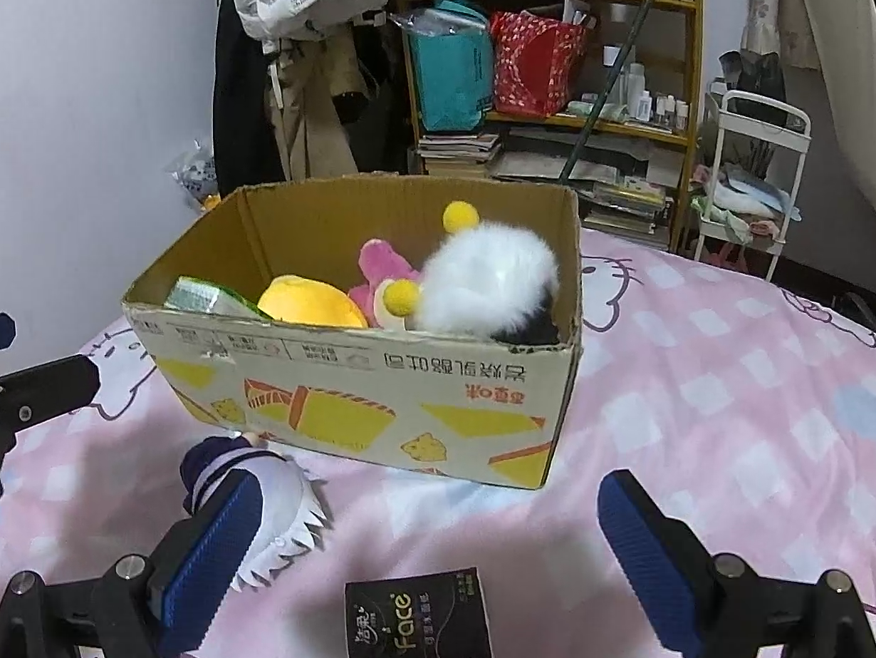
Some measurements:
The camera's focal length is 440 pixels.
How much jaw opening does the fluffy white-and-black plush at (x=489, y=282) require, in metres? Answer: About 0.052 m across.
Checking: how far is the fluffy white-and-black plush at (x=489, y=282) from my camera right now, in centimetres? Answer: Roughly 15.3 cm from the viewpoint.
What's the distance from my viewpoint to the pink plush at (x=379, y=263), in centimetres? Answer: Maybe 29.0 cm.
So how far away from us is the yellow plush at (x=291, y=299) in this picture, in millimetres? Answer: Somewhere near 276 mm.
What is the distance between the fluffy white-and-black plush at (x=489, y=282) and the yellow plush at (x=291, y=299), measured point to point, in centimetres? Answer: About 16.6 cm.
